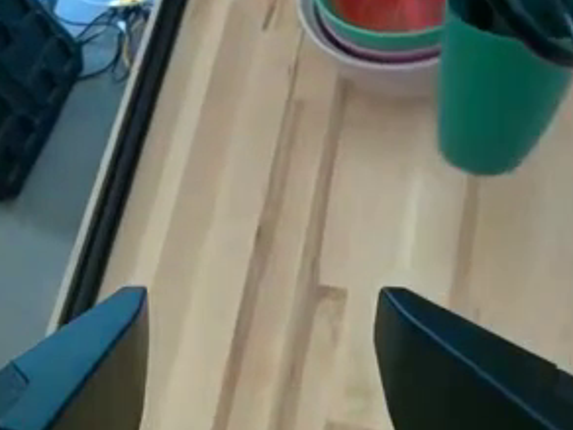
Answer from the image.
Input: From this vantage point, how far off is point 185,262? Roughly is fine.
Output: That's 56 cm.
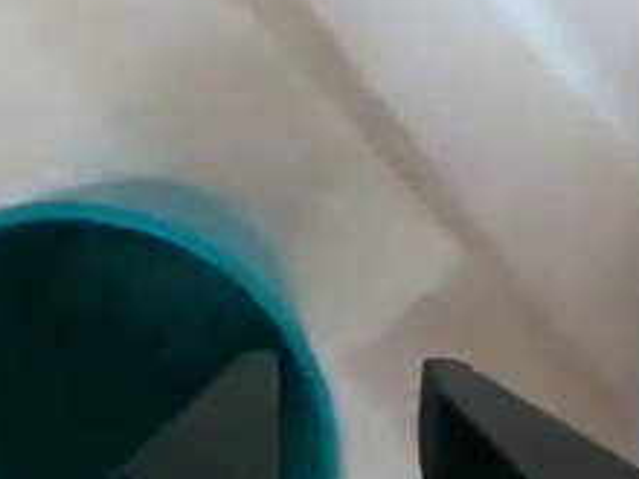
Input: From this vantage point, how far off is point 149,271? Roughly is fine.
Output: That's 22 cm.
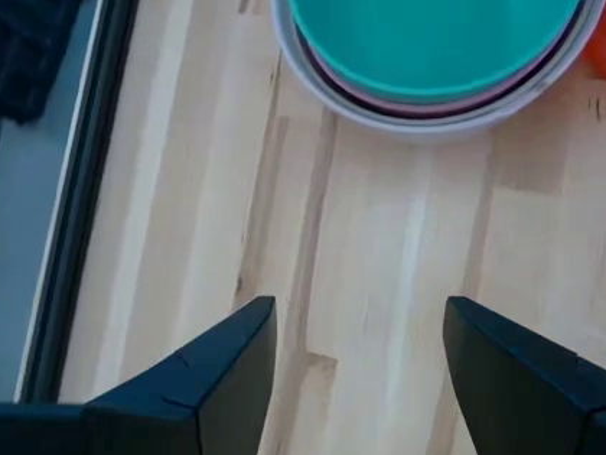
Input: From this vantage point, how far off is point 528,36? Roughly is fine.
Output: That's 24 cm.
